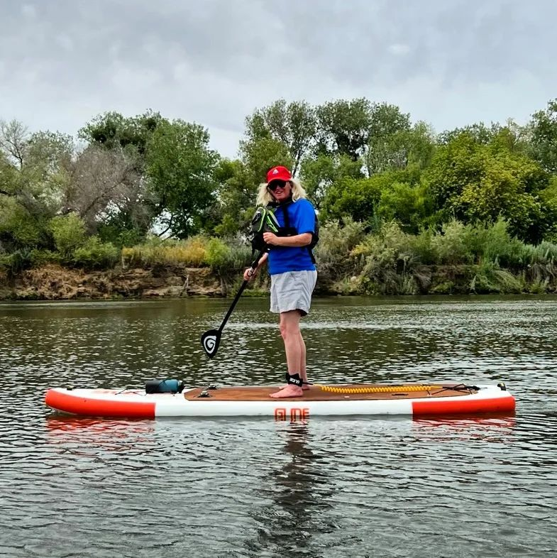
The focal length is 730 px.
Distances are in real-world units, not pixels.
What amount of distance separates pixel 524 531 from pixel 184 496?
2.37 meters

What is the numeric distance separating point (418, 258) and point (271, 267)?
1718 inches

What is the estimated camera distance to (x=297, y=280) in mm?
8648

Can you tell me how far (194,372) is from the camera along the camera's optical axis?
1258 centimetres

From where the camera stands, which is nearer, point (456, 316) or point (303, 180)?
point (456, 316)

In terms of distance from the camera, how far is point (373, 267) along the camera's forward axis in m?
49.6

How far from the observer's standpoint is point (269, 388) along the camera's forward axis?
912 cm

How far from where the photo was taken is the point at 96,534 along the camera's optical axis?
4531mm

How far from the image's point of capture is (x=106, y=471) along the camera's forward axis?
20.1ft

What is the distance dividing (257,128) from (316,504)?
71.0m

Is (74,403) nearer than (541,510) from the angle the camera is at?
No

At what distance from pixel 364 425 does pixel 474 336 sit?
1129 cm

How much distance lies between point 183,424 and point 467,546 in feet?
14.4

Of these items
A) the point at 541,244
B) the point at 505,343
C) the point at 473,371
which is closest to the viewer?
the point at 473,371

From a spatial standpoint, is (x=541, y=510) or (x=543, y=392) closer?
(x=541, y=510)

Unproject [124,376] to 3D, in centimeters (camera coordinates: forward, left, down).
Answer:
(1199, 253, 161)

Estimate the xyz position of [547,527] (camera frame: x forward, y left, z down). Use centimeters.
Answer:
(455, -168, 155)

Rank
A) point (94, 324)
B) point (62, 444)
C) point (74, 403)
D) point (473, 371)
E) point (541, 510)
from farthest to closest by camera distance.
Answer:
point (94, 324) → point (473, 371) → point (74, 403) → point (62, 444) → point (541, 510)

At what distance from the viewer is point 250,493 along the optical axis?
5391 mm

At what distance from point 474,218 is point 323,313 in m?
32.1

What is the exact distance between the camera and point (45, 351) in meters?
15.8

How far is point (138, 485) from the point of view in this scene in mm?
5660

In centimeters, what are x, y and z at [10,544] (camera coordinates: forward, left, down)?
(438, 161, 160)
